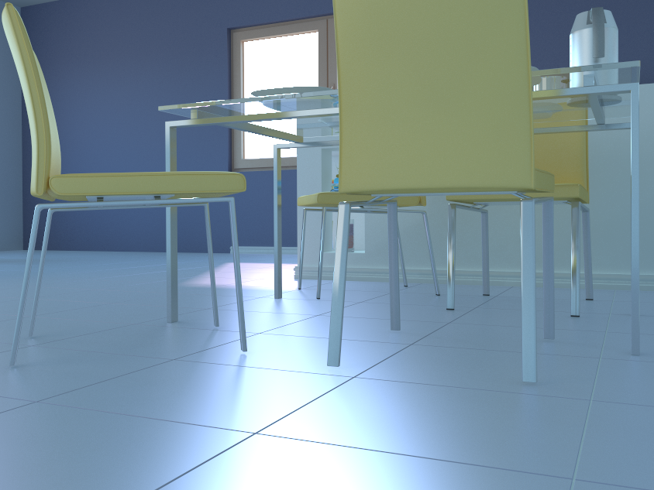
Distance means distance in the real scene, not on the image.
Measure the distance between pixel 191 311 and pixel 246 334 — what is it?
1.57ft

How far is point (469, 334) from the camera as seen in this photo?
5.54 feet

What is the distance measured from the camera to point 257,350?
4.86ft

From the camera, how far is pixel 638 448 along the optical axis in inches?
33.3

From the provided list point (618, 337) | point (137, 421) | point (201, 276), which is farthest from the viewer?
point (201, 276)

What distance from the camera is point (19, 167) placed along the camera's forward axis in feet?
22.8

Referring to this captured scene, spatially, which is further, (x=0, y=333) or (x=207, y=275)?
(x=207, y=275)

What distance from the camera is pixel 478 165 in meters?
1.21

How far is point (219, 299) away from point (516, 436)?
5.53ft

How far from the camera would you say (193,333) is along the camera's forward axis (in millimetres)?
1706

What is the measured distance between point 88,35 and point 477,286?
5218 millimetres

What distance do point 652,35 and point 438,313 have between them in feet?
11.6

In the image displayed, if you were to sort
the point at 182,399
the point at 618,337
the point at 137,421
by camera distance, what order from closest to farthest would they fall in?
the point at 137,421, the point at 182,399, the point at 618,337

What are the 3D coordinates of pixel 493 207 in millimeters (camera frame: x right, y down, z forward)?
(702, -158, 2925)

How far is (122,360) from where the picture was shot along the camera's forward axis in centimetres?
137

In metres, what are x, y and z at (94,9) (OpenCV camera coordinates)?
(-2.25, -2.28, 6.54)

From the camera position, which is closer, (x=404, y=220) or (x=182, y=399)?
(x=182, y=399)

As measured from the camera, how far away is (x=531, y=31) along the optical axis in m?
4.94

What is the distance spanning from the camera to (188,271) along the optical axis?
385cm

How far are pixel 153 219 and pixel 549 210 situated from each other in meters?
5.23

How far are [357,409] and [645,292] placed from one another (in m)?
1.97

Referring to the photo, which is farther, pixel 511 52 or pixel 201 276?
pixel 201 276

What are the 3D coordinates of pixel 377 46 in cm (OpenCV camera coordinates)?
(9, -36, 125)
